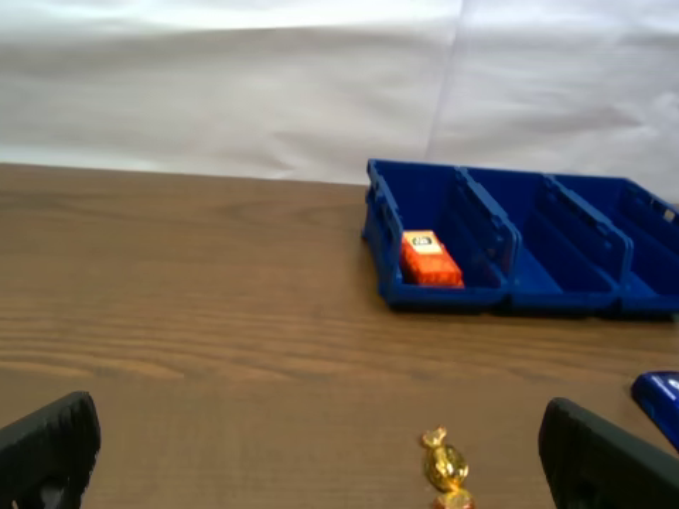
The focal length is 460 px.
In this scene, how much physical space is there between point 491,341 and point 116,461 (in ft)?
0.95

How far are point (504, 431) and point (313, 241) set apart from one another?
261 mm

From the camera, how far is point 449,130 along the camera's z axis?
0.60 meters

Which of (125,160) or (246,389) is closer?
(246,389)

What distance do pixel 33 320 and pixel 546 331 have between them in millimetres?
419

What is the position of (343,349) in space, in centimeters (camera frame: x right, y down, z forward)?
(0.2, 7.3, 35.3)

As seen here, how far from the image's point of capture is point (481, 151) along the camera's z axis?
2.038ft

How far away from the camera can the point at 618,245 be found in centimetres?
39.7

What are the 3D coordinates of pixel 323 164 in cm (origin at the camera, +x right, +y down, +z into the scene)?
(-2.2, -11.8, 60.5)

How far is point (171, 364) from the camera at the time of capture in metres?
0.32

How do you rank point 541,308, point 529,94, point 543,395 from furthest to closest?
point 529,94
point 541,308
point 543,395

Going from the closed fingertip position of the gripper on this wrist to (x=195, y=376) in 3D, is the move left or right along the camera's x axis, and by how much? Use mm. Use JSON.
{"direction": "left", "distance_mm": 94}

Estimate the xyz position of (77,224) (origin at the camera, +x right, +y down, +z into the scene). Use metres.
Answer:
(-0.273, -0.032, 0.458)

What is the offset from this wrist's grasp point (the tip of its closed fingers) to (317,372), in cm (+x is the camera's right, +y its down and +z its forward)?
(-1.0, 4.9, 23.3)

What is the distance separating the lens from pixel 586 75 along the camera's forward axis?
582 mm

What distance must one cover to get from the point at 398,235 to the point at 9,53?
0.49 m

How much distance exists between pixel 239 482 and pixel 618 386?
28.9cm

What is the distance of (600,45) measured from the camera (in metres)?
0.56

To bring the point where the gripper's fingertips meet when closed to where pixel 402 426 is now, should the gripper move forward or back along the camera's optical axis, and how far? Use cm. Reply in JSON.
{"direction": "forward", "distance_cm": 20.4}

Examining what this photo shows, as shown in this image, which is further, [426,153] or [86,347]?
[426,153]

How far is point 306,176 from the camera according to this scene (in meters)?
0.61

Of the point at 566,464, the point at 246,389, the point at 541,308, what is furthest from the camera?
the point at 541,308

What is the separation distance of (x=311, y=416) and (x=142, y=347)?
135mm

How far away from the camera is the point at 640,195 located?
49.6 cm

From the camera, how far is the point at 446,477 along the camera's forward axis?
26.7 cm

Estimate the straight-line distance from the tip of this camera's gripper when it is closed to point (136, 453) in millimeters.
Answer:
211

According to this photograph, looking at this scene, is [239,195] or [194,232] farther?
[239,195]
